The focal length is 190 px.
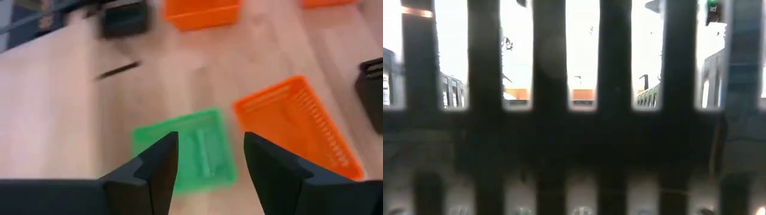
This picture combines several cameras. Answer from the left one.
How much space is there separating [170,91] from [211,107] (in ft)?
0.28

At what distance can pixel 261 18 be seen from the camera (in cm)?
36.3

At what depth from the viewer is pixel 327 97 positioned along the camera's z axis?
0.994 feet

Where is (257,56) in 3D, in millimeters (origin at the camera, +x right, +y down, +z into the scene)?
(115, -95, 347)

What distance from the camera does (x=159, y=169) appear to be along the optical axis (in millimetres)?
70

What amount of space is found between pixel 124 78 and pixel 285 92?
0.31m

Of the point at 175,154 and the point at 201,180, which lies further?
the point at 201,180

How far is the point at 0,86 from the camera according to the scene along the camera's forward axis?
0.904 ft

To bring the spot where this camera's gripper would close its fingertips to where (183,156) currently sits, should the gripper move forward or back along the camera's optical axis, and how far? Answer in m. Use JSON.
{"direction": "forward", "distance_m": 0.224}

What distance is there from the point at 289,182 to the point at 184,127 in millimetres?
286

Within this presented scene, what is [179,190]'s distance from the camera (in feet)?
1.06

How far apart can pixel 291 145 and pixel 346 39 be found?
0.658 ft

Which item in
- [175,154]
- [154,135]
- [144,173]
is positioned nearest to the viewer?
[144,173]

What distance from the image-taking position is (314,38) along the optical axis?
0.33 m

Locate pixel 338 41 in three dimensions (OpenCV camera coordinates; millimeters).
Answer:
(242, -112, 319)

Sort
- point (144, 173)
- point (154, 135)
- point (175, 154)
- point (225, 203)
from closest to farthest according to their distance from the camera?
point (144, 173)
point (175, 154)
point (225, 203)
point (154, 135)

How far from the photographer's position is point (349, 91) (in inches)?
11.71

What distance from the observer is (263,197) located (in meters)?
0.08

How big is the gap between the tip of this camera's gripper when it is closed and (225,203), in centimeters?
23.4

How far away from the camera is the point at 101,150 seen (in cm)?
37.5

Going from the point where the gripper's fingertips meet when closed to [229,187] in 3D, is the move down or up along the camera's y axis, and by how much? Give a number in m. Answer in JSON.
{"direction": "down", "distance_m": 0.105}

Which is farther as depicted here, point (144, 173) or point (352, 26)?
point (352, 26)

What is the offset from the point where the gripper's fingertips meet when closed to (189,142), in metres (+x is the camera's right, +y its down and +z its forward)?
(-0.017, 0.039, 0.228)

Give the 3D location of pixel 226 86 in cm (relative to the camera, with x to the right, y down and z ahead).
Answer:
(6.0, -4.1, 34.7)

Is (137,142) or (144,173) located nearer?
(144,173)

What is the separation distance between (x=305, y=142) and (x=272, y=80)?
113 mm

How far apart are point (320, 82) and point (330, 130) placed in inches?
3.47
